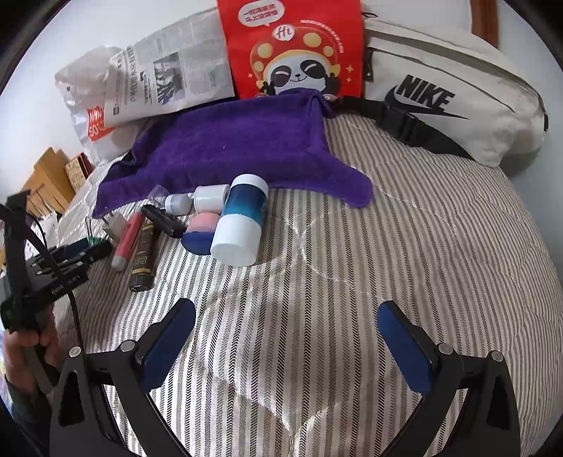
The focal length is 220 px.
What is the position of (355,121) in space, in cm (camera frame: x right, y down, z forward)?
(11.3, -19.2, 30.1)

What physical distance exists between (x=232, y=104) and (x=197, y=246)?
28.9cm

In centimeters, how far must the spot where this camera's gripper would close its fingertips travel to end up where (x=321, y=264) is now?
4.6

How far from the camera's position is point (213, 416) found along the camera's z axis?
10.2 cm

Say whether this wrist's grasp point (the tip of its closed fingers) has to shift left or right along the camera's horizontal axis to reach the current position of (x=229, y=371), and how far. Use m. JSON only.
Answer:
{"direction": "left", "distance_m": 0.039}

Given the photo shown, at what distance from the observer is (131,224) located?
0.207 m

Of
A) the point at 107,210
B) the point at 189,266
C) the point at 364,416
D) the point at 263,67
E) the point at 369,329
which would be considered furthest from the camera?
the point at 263,67

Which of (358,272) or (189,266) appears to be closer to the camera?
(358,272)

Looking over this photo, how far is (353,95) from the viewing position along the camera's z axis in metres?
0.308

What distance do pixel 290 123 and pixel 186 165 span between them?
17.7cm

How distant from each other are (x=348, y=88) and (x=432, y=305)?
357 mm

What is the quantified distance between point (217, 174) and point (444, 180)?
263mm

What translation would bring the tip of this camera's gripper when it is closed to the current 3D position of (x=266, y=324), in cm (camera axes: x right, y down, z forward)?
(-1.5, 2.3, 1.1)

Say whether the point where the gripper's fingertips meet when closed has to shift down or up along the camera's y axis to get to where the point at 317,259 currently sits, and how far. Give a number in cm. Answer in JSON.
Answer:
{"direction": "up", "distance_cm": 2.0}

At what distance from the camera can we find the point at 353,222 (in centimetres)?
18.1

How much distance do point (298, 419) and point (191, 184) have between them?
24.1cm

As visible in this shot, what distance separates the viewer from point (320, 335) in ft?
0.430

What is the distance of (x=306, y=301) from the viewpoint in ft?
0.482

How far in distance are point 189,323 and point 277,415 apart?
0.266 feet

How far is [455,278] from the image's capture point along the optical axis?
0.446 feet

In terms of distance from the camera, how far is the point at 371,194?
180 mm

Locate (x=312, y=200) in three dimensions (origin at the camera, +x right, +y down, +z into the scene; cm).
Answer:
(2.5, -3.6, 20.0)

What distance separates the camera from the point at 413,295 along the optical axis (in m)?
0.136

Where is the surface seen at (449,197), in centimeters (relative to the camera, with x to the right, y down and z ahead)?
(18.1, -4.6, 18.6)

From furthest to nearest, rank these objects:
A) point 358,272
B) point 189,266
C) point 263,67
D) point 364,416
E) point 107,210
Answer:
point 263,67
point 107,210
point 189,266
point 358,272
point 364,416

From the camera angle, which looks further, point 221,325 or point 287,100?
point 287,100
